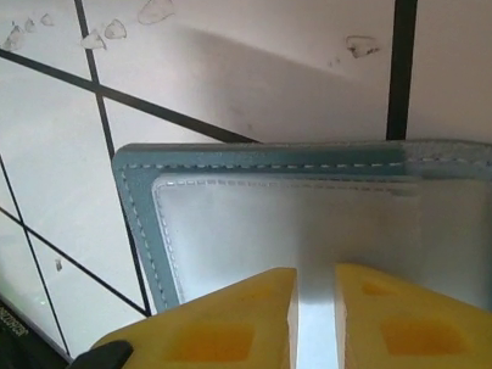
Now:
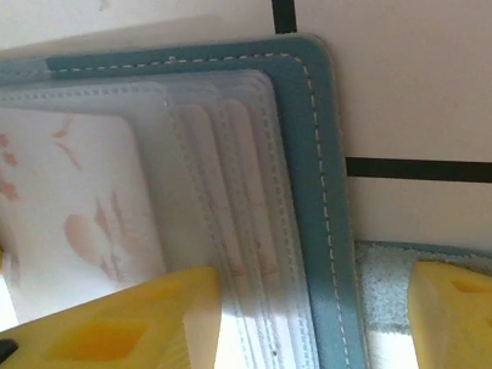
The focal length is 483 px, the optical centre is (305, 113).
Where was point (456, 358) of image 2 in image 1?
on the gripper
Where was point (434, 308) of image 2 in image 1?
on the gripper
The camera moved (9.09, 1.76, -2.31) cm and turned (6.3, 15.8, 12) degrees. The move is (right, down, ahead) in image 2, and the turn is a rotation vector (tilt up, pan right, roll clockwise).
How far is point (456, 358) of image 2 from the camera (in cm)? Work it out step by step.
In image 1: it moves with the camera, so can't triangulate
Depth by eye: about 6.6 cm
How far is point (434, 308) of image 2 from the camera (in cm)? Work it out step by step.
In image 1: it moves with the camera, so can't triangulate
Depth by eye: about 7.7 cm
